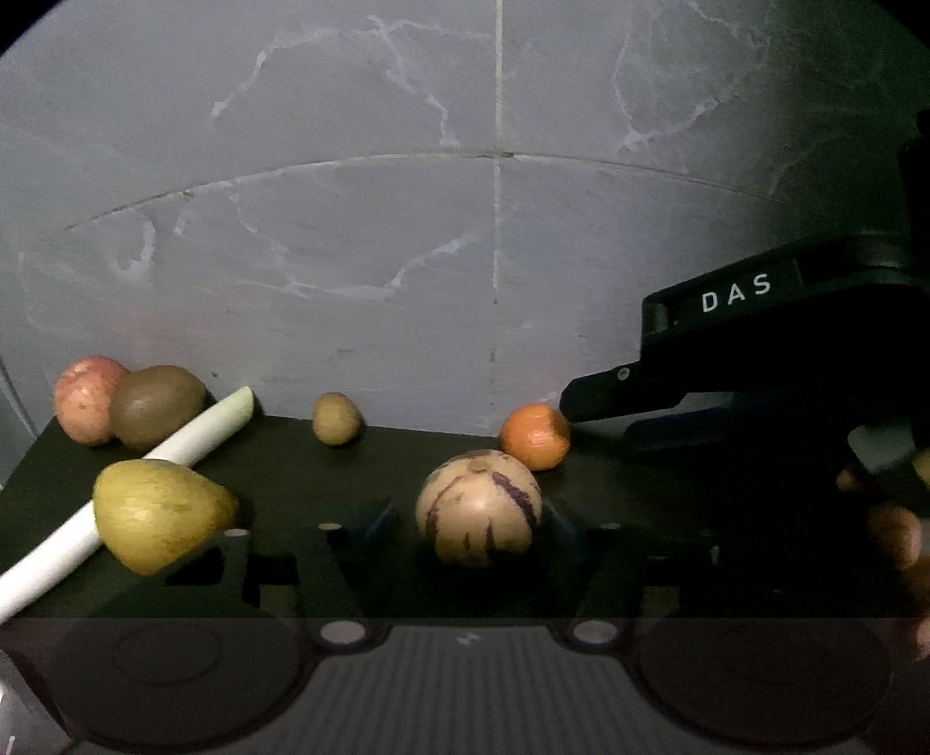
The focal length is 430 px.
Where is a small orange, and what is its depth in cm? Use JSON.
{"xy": [534, 434], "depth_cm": 19.9}
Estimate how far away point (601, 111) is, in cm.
12.3
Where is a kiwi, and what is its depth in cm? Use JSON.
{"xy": [153, 402], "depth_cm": 19.6}
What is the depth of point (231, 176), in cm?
15.0
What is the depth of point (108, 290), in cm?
19.4
